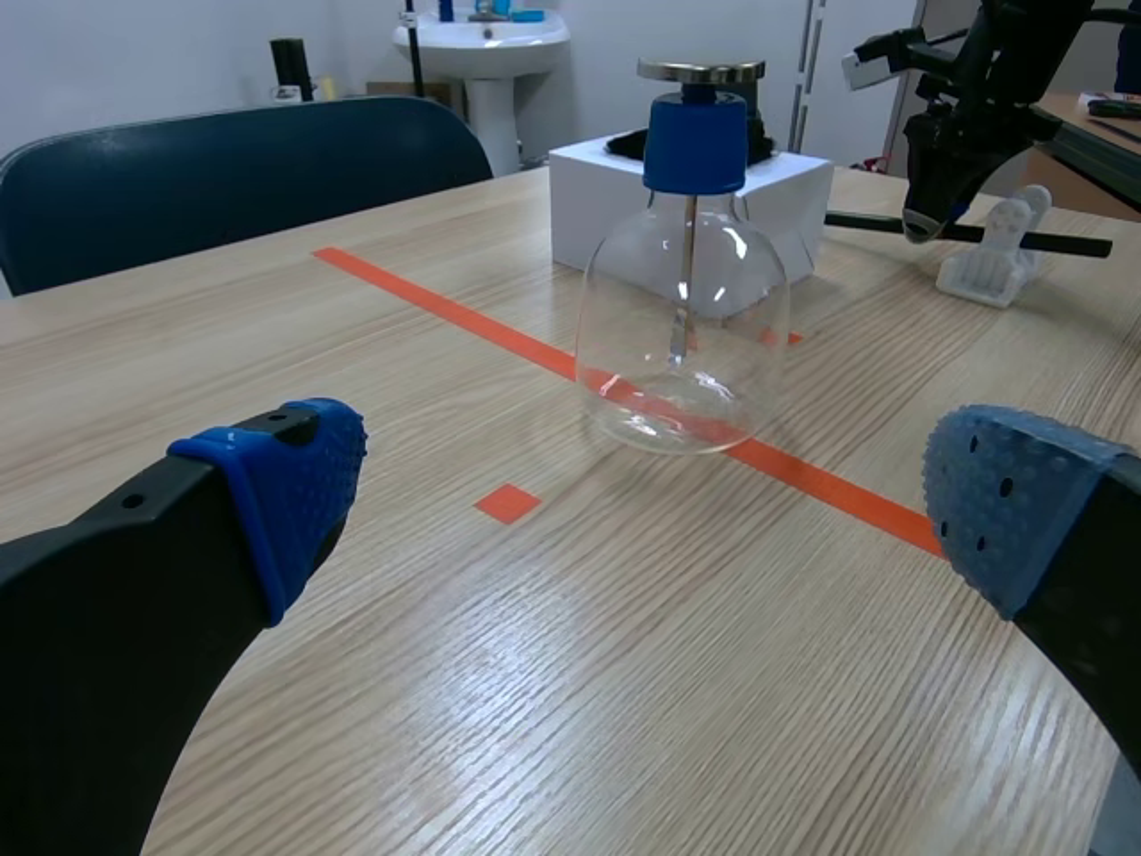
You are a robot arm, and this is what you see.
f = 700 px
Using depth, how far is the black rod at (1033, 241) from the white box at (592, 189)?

Looks like 29.7 centimetres.

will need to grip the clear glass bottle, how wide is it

Maybe 8.6 centimetres.

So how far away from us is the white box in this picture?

Around 45.9 centimetres.

